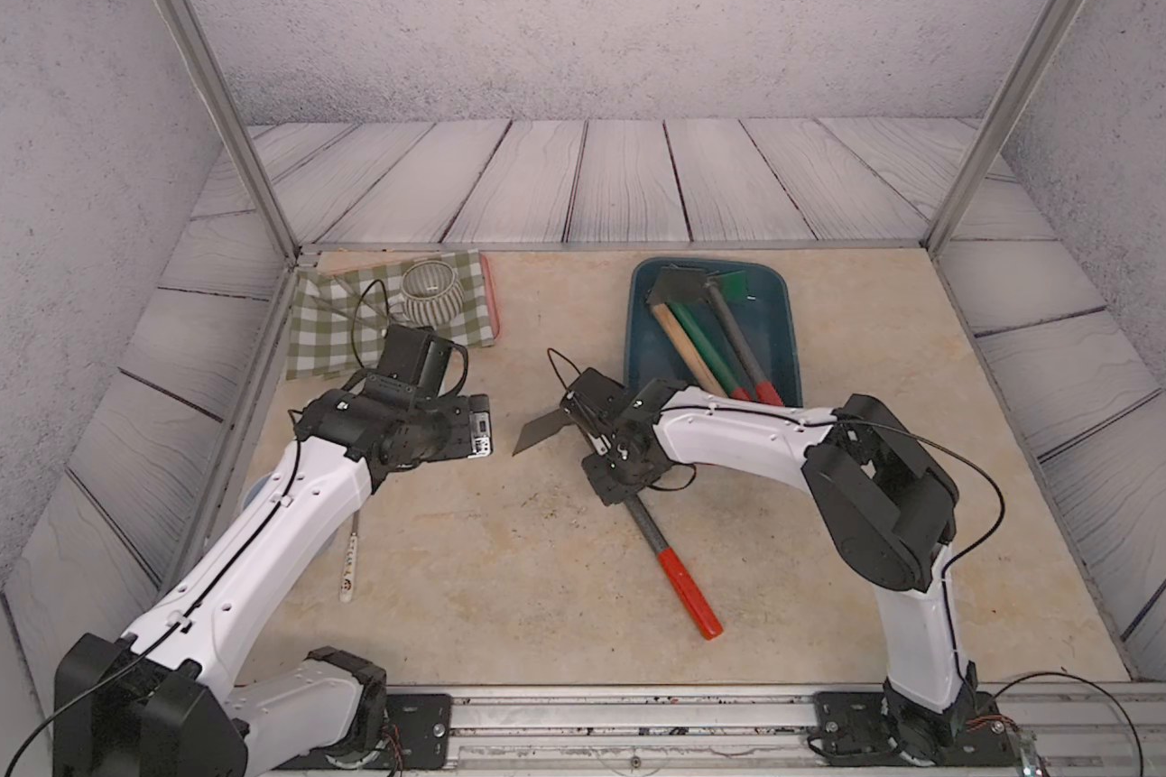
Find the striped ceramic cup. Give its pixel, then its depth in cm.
(432, 295), 106.2 cm
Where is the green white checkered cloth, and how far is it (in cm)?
(340, 312), 112.6 cm
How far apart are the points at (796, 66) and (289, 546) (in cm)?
91.3
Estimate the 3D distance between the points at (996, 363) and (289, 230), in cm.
123.1
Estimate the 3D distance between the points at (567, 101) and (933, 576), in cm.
79.0
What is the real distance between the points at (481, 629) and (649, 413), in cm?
37.1
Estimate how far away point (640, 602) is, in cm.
84.2
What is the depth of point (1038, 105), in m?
0.998
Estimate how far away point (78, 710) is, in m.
0.395
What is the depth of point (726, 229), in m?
1.258
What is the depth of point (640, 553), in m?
0.881
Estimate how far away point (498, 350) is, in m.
1.091
